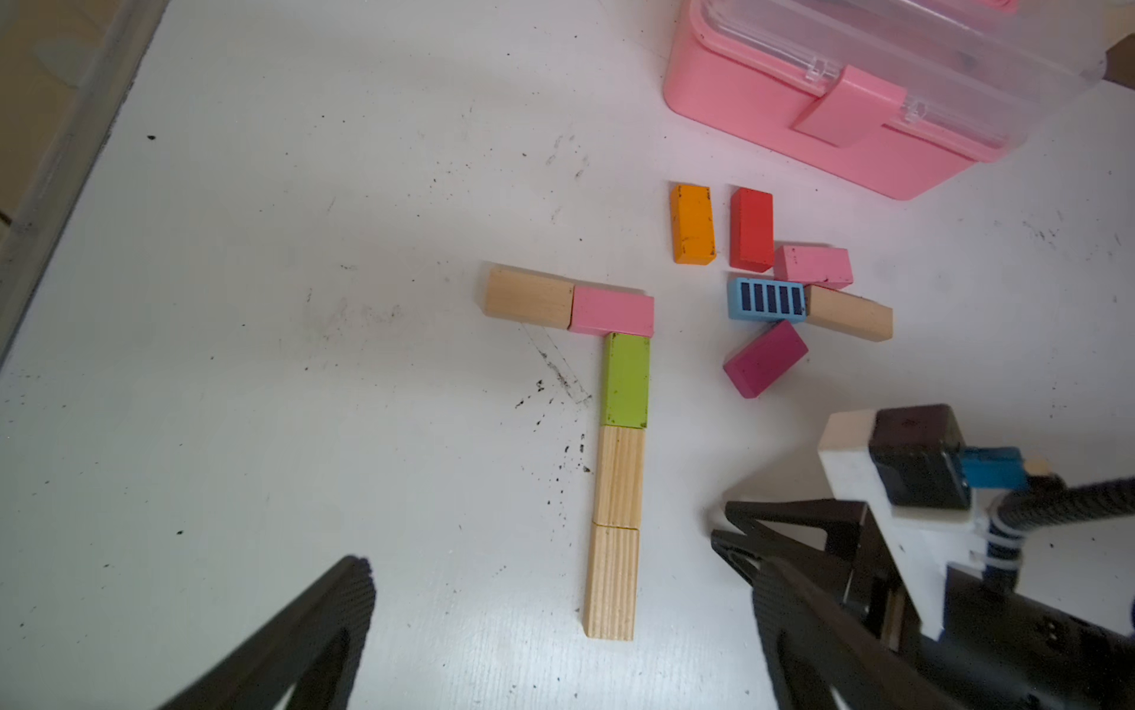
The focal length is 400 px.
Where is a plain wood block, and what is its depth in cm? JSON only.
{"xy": [612, 560], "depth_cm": 24.6}
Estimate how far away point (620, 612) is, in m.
0.24
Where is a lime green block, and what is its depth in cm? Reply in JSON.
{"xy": [628, 348], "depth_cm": 27.4}
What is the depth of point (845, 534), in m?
0.22
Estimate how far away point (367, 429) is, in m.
0.25
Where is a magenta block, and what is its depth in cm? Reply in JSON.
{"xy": [766, 358], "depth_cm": 29.0}
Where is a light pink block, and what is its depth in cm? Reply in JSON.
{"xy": [605, 312], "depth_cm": 27.6}
